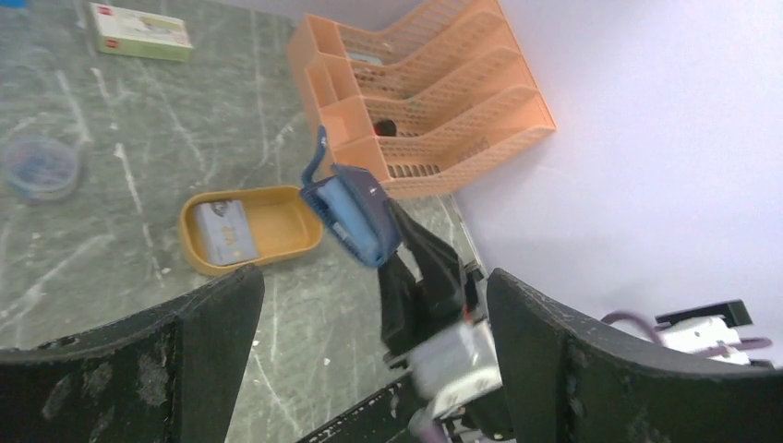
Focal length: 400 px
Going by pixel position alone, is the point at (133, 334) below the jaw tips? yes
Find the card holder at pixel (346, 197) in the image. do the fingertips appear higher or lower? lower
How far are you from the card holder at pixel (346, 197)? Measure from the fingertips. 0.129 meters
